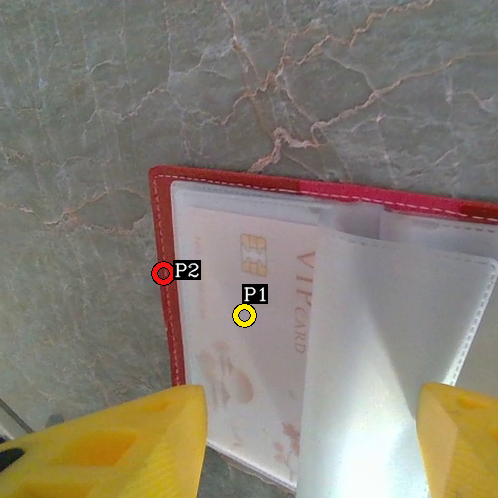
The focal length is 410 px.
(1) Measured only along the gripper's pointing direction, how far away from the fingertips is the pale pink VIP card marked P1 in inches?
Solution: 1.5 in
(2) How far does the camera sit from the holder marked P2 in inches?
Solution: 6.0 in
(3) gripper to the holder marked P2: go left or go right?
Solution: left
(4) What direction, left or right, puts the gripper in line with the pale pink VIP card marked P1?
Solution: left
